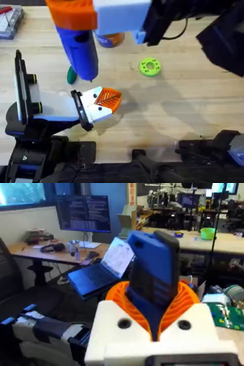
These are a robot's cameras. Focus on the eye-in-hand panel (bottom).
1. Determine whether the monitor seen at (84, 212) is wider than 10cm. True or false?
true
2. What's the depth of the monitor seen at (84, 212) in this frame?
196.2cm
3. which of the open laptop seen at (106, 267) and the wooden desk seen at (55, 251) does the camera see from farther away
the wooden desk
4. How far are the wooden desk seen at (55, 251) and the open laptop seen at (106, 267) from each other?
93.5cm
